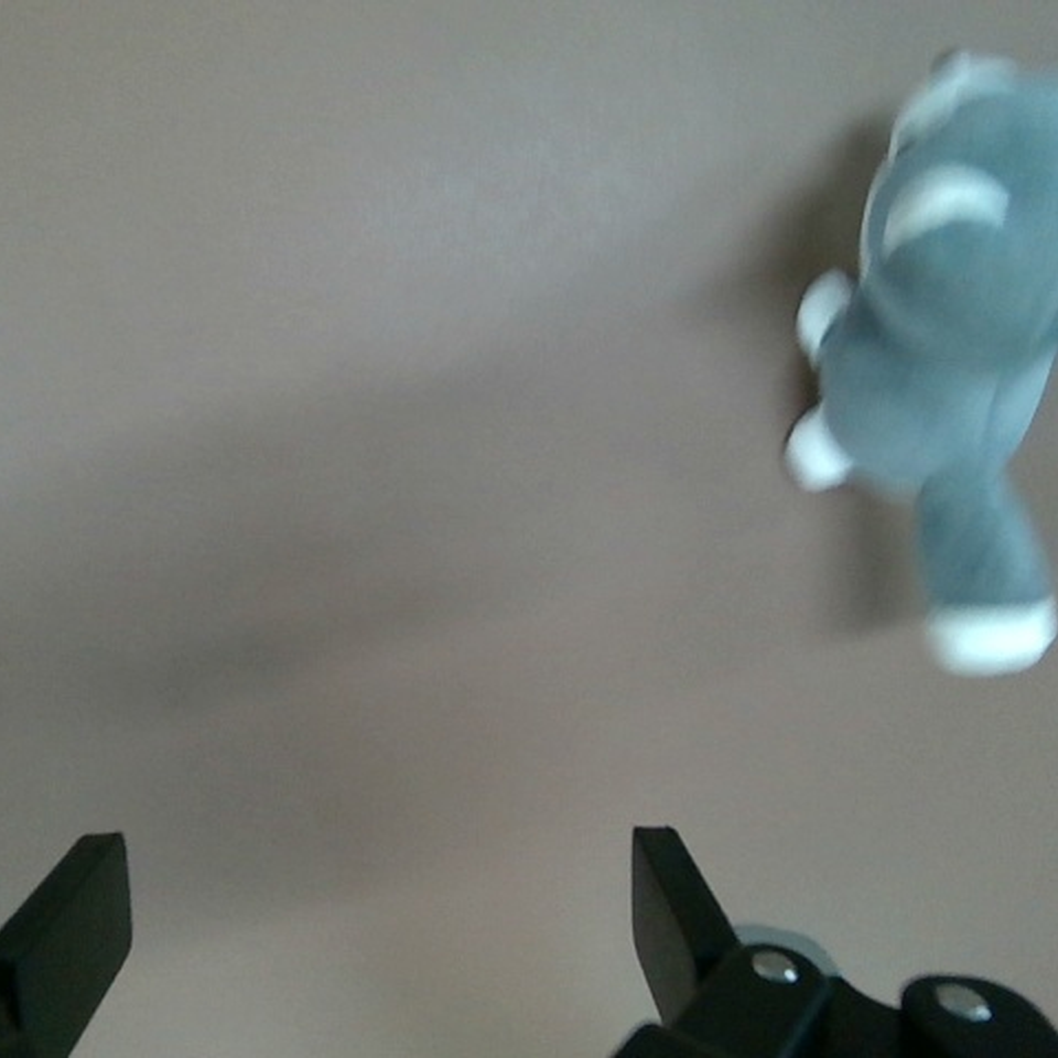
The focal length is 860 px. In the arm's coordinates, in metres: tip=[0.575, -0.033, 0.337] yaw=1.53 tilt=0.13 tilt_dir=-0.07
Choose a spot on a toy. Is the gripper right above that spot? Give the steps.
Toy: pixel (997, 254)
Going straight down, the gripper lands at: (414, 492)
Offset right in the picture: about 0.223 m
Offset up in the picture: about 0.120 m
Picture right, in the arm's axes = (cos(yaw), sin(yaw)) = (cos(1.53), sin(1.53)) = (0.041, 0.999)
Picture up, in the arm's axes = (-sin(yaw), cos(yaw)) = (-0.999, 0.041)
Move = offset right * picture right + offset up * picture up = 0.223 * (0.041, 0.999) + 0.120 * (-0.999, 0.041) = (-0.111, 0.228) m
Goal = tip + move = (0.575, -0.033) + (-0.111, 0.228) = (0.464, 0.195) m
Length of the move = sqrt((-0.111)^2 + 0.228^2) = 0.254 m
Lined up (within 0.02 m)? 0.254 >= 0.02, so no
